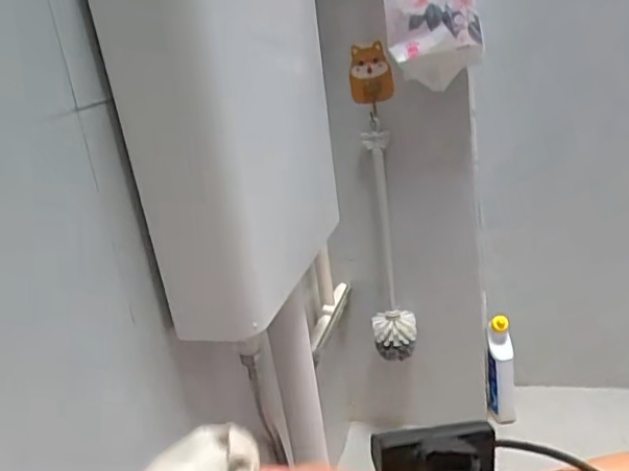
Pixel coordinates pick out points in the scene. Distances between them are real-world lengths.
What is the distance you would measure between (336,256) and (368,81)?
32.7cm

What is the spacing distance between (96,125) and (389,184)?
67.3 cm

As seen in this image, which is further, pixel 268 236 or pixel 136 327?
pixel 268 236

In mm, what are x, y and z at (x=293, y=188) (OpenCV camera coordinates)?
(-34, -77, 991)

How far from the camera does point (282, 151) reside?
2.976 feet

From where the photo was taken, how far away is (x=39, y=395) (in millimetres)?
546

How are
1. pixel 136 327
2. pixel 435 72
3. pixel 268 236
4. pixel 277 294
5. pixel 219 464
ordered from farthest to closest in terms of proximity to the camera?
pixel 277 294 > pixel 268 236 > pixel 435 72 > pixel 136 327 > pixel 219 464

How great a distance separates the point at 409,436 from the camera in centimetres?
35.4

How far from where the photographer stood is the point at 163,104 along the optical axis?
0.739 metres

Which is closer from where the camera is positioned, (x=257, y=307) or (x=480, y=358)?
(x=257, y=307)

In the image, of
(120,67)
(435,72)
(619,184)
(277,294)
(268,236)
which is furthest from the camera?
(619,184)

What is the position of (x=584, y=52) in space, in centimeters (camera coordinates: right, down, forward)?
(53.6, -36.3, 120.0)

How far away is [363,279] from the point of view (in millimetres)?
1199

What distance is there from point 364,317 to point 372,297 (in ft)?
0.146

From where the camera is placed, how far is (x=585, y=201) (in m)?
1.287

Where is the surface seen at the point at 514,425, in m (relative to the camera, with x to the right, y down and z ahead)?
(0.385, 0.366, 1.164)

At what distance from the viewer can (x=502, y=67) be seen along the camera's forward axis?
1.082 m

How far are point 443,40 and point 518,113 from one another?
1.077 feet

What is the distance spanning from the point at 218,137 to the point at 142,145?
0.336 feet

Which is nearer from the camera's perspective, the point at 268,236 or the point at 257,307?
the point at 268,236

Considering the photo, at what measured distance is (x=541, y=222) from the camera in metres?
1.262

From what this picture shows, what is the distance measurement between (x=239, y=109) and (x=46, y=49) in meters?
0.318

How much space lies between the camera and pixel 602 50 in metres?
1.217
